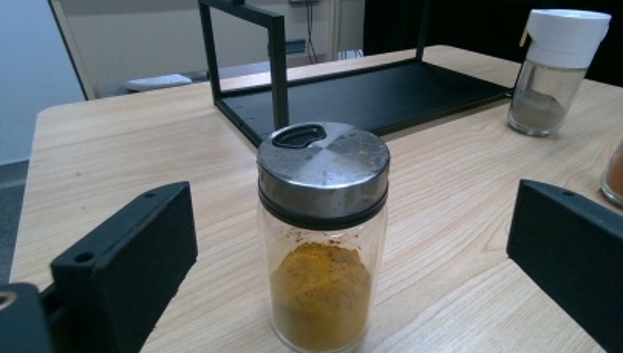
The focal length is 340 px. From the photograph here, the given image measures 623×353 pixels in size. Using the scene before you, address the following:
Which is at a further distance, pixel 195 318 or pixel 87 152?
pixel 87 152

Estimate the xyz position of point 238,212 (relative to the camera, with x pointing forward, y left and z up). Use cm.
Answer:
(32.0, 6.9, -3.4)

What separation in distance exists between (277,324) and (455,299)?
12.6 cm

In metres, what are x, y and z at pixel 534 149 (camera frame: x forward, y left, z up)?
(0.416, -0.280, 0.034)

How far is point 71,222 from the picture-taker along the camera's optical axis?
30.6 cm

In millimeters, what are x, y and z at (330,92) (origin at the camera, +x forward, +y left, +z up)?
(566, -32, 142)

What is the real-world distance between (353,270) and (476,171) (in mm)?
266

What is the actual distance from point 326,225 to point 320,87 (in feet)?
1.532

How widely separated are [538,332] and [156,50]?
1.628 metres

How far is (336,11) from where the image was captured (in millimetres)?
1768

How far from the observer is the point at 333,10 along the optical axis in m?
1.767

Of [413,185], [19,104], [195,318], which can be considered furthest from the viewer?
[19,104]

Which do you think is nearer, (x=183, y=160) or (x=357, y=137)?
(x=357, y=137)

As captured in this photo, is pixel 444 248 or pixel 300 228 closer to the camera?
pixel 300 228

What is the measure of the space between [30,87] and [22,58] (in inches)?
4.41

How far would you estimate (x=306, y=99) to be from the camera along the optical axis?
533 millimetres

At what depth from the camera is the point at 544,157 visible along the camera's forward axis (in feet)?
1.309

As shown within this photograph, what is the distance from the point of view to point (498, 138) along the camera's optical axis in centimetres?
44.2

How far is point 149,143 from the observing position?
1.450 ft

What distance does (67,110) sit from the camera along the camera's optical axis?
1.725ft

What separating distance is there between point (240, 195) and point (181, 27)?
1.400 metres

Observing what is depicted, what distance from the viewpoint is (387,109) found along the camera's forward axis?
0.504 meters

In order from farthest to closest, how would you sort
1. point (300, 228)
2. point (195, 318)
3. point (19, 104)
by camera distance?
point (19, 104) → point (195, 318) → point (300, 228)
